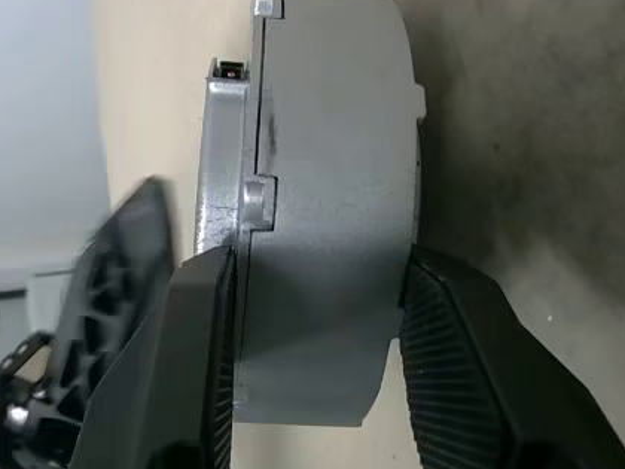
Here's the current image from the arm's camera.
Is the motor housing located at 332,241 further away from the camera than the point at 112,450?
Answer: yes
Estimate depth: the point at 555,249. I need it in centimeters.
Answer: 10 cm
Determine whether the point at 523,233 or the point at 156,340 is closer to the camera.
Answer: the point at 156,340
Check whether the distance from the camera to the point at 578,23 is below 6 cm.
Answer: no
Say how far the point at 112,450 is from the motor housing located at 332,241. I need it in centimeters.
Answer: 4 cm
